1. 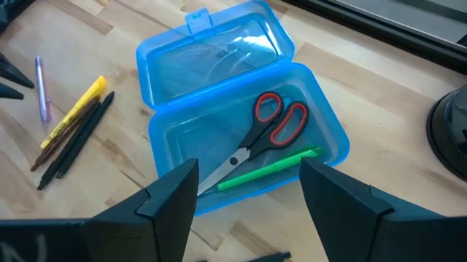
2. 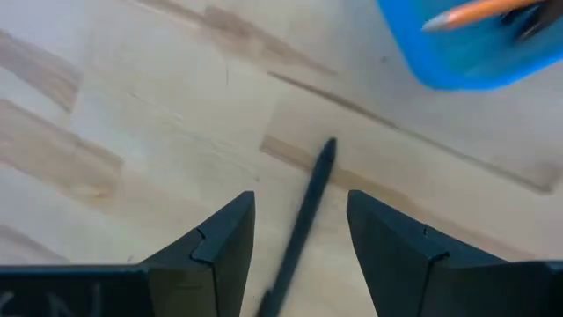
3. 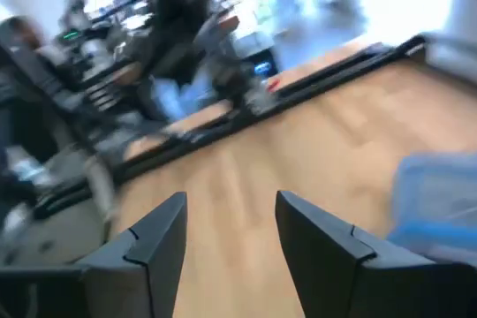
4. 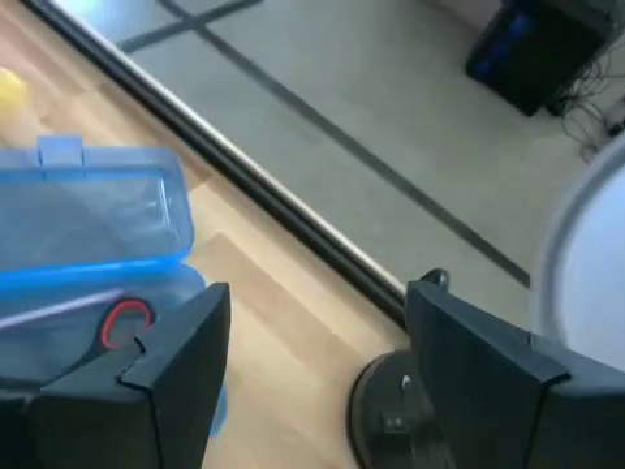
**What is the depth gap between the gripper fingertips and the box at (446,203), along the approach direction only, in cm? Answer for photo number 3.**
25

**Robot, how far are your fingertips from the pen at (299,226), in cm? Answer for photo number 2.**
7

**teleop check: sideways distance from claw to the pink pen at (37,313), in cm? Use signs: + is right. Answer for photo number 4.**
-21

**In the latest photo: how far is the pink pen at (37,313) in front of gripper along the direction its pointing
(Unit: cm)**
19

